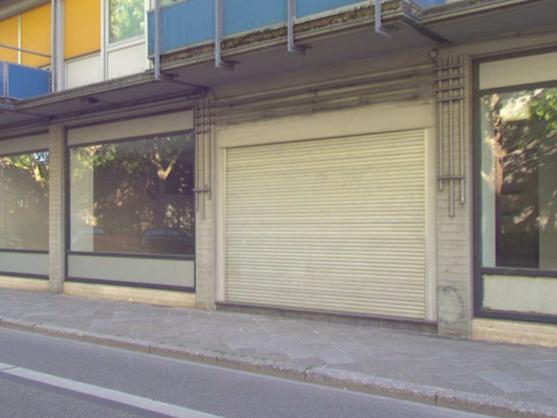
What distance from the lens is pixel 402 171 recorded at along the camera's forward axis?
8799mm

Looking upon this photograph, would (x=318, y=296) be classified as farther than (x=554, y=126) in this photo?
No

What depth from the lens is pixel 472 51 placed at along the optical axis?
326 inches

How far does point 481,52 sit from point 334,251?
10.2ft

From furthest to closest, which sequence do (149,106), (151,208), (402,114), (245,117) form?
(151,208)
(149,106)
(245,117)
(402,114)

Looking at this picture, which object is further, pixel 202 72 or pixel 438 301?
pixel 202 72

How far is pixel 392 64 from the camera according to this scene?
8.77 meters

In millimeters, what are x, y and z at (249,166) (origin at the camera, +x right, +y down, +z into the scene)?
(-478, -643, 10153)

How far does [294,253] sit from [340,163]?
147 cm

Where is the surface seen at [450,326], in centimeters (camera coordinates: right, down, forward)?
(210, 141, 835)

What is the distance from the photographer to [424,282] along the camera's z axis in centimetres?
861

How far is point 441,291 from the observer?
27.7 ft

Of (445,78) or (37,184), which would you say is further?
(37,184)

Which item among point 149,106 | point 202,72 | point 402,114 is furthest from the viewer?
point 149,106

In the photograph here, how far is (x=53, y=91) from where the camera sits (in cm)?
1267

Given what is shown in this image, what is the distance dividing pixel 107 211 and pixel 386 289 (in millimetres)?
11910

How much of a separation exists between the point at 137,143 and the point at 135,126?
2.01 ft

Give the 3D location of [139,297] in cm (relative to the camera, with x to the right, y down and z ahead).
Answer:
(-251, 156, 1140)

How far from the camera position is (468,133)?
27.0ft

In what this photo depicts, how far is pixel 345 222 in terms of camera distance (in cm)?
926

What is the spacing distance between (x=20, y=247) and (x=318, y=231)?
9956 millimetres

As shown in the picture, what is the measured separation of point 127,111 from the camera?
11480 millimetres

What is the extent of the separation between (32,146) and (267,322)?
7.02 m
